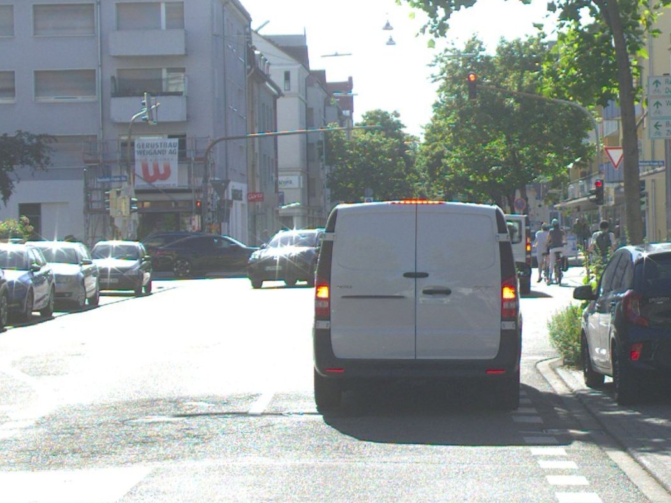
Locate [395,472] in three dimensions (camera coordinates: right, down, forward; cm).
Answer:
(40, 147, 1469)

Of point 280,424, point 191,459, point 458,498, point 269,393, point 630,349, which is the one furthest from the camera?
point 269,393

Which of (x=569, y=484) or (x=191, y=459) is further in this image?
(x=191, y=459)

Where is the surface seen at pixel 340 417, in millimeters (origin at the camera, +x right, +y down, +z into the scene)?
(40, 1453, 19242)

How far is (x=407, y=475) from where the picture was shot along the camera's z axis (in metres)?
14.4

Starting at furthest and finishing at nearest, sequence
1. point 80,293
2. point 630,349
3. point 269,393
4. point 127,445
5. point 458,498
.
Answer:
point 80,293 > point 269,393 > point 630,349 > point 127,445 > point 458,498

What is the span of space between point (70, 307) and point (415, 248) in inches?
1042

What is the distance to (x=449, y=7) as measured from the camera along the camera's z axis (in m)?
28.7

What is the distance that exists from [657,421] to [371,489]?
5.85 m

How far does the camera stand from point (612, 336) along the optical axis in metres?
22.1

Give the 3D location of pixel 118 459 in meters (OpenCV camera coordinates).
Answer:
(-1.57, 1.50, 15.90)

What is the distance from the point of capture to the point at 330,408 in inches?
790

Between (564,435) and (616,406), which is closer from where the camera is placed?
(564,435)

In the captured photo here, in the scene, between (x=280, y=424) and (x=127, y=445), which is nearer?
(x=127, y=445)

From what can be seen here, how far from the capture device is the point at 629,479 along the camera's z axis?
1439 cm

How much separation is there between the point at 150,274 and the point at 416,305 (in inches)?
1578

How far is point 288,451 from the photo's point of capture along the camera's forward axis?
1622 cm

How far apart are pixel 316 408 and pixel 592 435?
314 cm

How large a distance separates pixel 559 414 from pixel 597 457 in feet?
12.7

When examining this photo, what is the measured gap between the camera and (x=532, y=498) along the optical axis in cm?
1314

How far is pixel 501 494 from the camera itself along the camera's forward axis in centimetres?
1346

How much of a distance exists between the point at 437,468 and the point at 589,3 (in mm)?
13027

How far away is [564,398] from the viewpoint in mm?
21564
